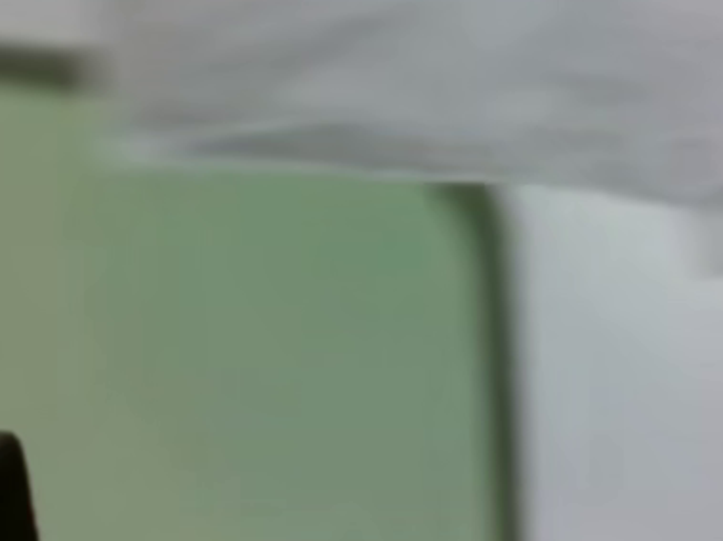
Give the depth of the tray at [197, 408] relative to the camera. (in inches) 13.1
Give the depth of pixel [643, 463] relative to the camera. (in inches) 10.7
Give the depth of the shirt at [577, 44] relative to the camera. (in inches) 8.9
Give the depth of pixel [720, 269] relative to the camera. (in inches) 9.4
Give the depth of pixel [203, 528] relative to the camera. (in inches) 14.1
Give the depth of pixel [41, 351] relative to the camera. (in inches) 13.9
